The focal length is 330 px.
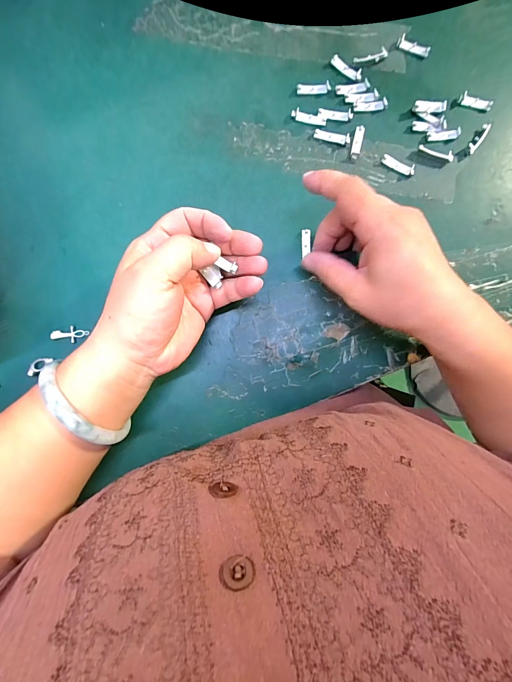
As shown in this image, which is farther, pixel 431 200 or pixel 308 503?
pixel 431 200

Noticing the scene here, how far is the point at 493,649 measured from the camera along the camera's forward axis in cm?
11.1

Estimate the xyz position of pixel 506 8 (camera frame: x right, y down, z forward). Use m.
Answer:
(0.224, -0.298, 0.293)

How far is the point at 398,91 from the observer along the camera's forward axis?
0.933ft

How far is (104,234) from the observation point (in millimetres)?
270

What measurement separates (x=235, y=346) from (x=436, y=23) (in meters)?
0.334

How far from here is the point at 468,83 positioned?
0.935 feet

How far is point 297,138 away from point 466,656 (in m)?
0.327

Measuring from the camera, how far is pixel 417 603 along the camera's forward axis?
0.122 m

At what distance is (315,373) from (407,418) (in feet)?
0.271

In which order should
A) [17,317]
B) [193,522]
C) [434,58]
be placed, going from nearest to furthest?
[193,522], [17,317], [434,58]

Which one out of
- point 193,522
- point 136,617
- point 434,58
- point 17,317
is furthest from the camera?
point 434,58

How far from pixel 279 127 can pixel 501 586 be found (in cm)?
32.4

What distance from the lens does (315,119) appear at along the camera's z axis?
0.279 meters

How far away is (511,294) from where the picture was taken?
28.2 centimetres

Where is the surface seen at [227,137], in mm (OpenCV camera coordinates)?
(-24, -172, 278)

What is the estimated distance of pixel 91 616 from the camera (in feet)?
0.416

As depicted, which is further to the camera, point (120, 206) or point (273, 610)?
point (120, 206)

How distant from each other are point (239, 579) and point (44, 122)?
1.172ft

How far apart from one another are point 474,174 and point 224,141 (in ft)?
0.719

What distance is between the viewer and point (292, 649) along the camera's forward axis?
119 mm

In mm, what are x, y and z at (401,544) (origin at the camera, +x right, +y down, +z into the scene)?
(60, 84, 136)

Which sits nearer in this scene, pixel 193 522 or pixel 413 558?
pixel 413 558
